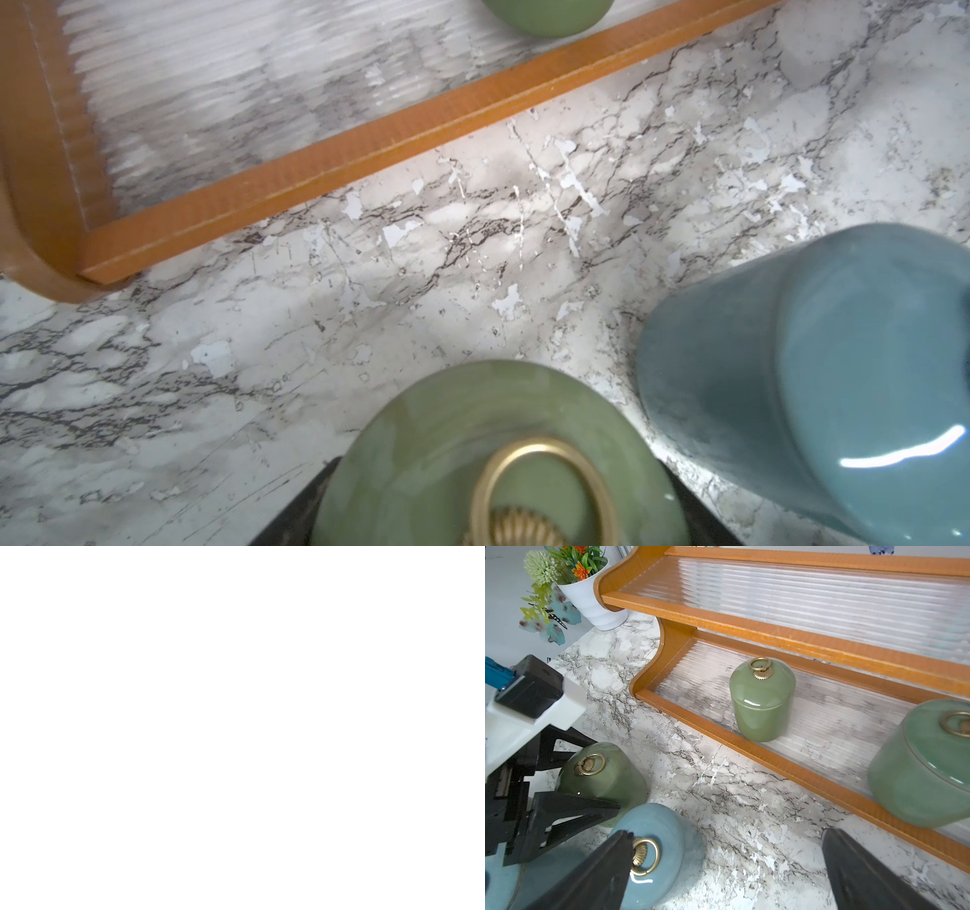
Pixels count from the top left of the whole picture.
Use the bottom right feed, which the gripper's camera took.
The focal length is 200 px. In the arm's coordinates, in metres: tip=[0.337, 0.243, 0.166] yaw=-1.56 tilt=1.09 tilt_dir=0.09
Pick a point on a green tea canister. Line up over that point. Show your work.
Green tea canister: pixel (604, 778)
Where the gripper would land: (750, 867)
Error right in the picture ≈ -0.142 m
Error up in the picture ≈ 0.067 m
Picture right, in the arm's axes = (cos(yaw), sin(yaw)) = (cos(-1.56), sin(-1.56)) = (0.011, -1.000)
Picture up, in the arm's axes = (-sin(yaw), cos(yaw)) = (1.000, 0.011)
Move = error right × picture right + error up × picture up = -0.142 × (0.011, -1.000) + 0.067 × (1.000, 0.011) = (0.065, 0.143) m
Target = tip + move = (0.337, 0.243) + (0.065, 0.143) = (0.402, 0.386) m
Length of the move = √(0.065² + 0.143²) = 0.157 m
Already lined up (within 0.02 m)? 0.157 ≥ 0.02, so no
